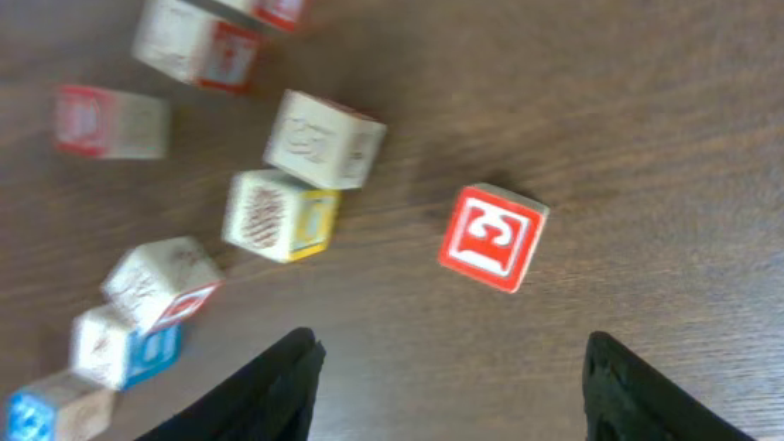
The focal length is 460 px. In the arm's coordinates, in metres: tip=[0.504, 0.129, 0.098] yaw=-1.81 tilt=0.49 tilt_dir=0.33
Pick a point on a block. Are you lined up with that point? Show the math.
Block: pixel (497, 222)
Going straight down, the gripper lands at: (502, 280)
Gap right in the picture ≈ -0.001 m
Gap up in the picture ≈ 0.020 m
Picture right, in the arm's axes = (cos(yaw), sin(yaw)) = (cos(-1.81), sin(-1.81)) = (-0.237, -0.972)
Picture up, in the arm's axes = (-sin(yaw), cos(yaw)) = (0.972, -0.237)
Move = gap right × picture right + gap up × picture up = -0.001 × (-0.237, -0.972) + 0.020 × (0.972, -0.237) = (0.020, -0.004) m
Target = tip + move = (0.504, 0.129) + (0.020, -0.004) = (0.524, 0.125) m
Distance to move = √(0.020² + (-0.004)²) = 0.02040 m
Lined up (within 0.02 m)? 0.02040 ≥ 0.02, so no
